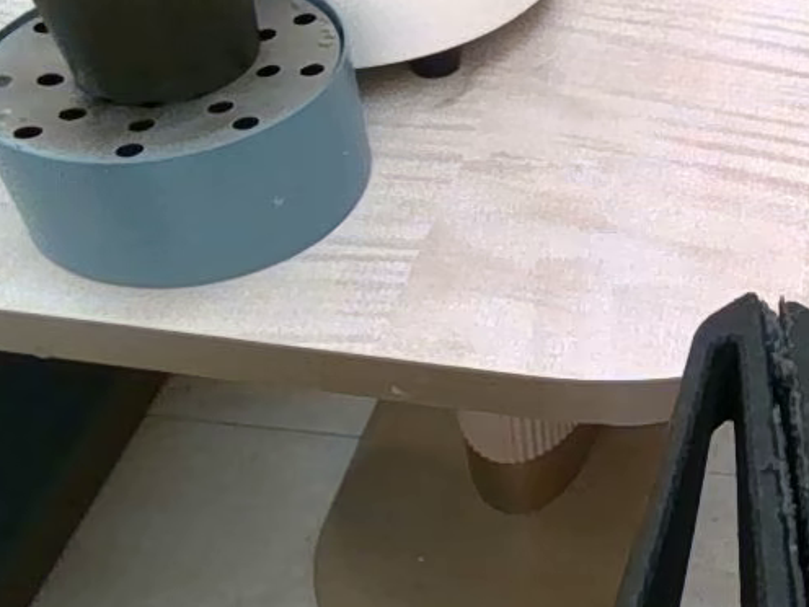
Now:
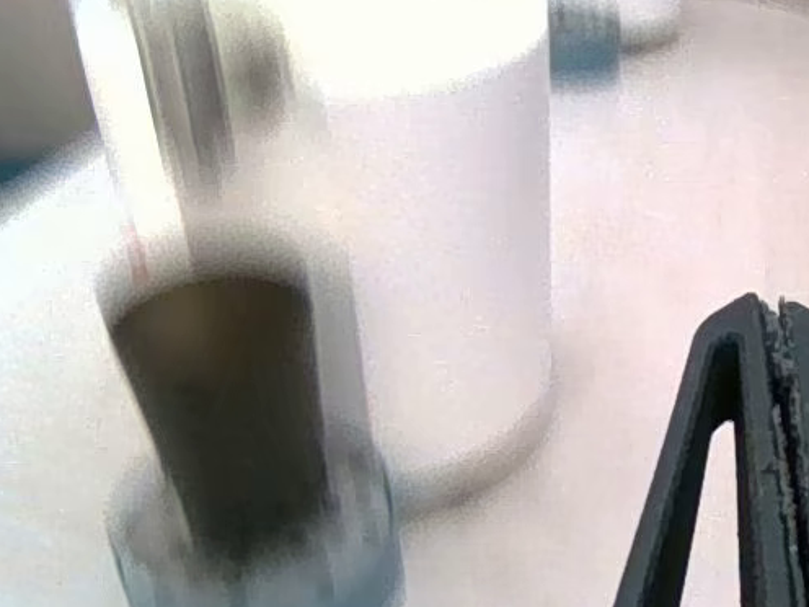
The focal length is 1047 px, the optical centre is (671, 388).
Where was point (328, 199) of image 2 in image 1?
out of view
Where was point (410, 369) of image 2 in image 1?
out of view
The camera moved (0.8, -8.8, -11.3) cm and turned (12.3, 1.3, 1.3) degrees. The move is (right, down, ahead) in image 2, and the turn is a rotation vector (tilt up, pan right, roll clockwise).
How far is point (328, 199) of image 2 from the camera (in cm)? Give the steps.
Match in image 1: out of view, so can't triangulate
Estimated depth ≈ 43.6 cm
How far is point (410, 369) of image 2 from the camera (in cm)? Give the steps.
Match in image 1: out of view, so can't triangulate
Estimated depth ≈ 49.9 cm
